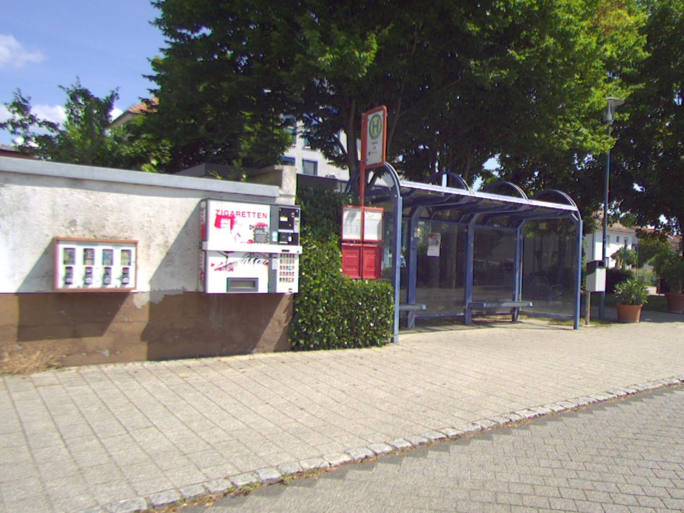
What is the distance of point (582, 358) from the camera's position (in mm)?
7576

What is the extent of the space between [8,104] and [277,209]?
4.72 meters

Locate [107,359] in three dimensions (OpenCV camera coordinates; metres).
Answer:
(-2.43, 1.05, 6.59)

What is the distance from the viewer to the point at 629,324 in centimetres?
1158

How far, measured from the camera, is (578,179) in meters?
15.4

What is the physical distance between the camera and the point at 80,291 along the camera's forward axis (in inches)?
253

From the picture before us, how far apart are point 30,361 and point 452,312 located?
7.07m

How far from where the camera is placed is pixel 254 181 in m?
8.24

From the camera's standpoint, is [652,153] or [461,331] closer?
[461,331]

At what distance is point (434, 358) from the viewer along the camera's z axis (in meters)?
7.38

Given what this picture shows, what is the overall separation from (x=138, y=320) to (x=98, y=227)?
1021mm

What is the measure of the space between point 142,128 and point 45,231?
5.81 metres

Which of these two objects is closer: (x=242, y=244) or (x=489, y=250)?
(x=242, y=244)

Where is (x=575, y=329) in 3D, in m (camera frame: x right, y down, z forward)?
(4.34, 1.31, 10.54)

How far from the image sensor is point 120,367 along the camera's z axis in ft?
20.8

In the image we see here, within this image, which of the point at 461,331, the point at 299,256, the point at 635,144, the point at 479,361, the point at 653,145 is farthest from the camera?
the point at 635,144

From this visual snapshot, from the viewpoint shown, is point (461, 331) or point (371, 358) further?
point (461, 331)

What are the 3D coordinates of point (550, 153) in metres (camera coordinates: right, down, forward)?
(5.55, -2.65, 15.25)

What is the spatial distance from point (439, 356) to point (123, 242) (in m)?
3.87

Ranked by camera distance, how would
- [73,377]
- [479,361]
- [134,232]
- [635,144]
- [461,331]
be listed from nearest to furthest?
1. [73,377]
2. [134,232]
3. [479,361]
4. [461,331]
5. [635,144]

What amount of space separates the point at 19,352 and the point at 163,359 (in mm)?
1322

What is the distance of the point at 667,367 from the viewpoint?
7.09 meters

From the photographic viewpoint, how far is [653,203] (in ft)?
51.9
